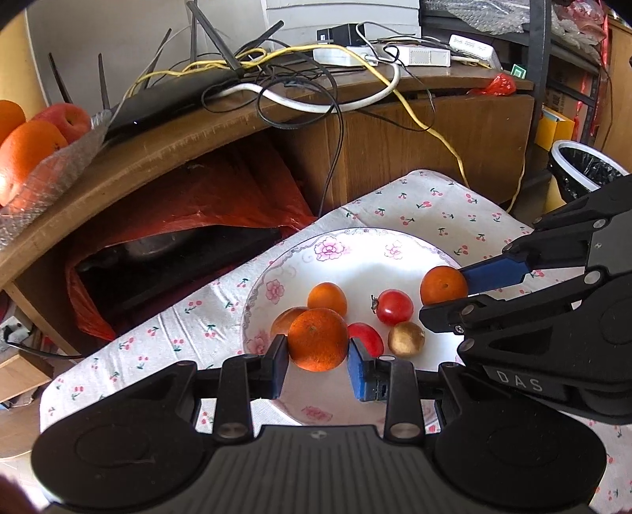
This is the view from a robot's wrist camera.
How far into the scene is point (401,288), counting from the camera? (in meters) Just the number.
0.245
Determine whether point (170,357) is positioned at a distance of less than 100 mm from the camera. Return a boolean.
False
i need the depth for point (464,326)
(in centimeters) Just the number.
11.7
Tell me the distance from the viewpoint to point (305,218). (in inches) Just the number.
14.4
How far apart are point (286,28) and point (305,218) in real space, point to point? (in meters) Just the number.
0.415
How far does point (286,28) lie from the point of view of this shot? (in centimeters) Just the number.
42.1
